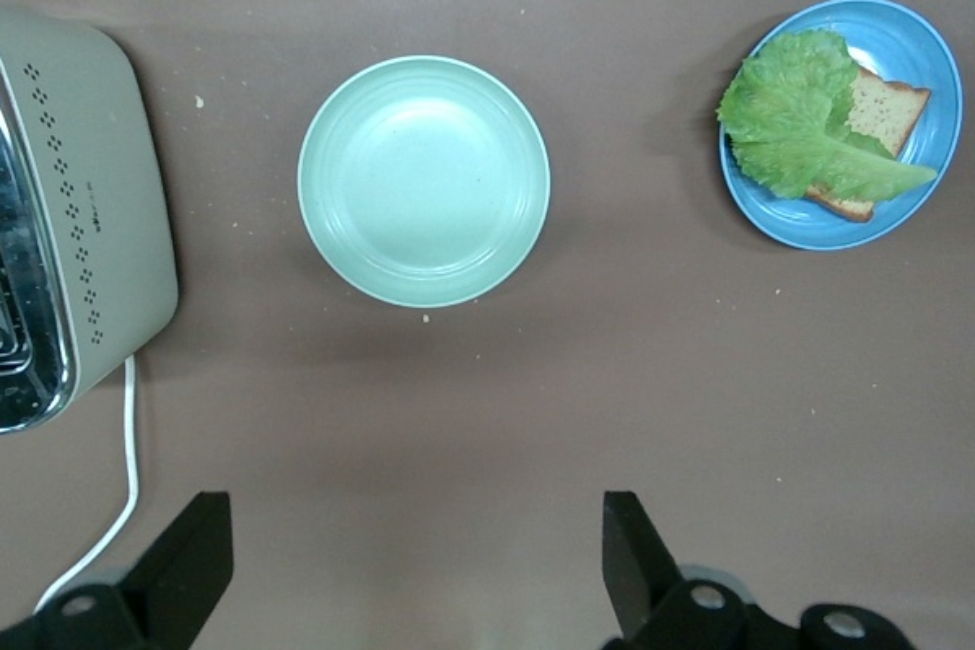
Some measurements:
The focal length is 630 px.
Input: The toaster stays put; if you carried the mint-green plate @ (424, 162) there, would you move it right or left across the image?
Output: left
Input: does moving the mint-green plate @ (424, 162) to the toaster mean bringing it closer to the camera or farther from the camera?
Output: closer
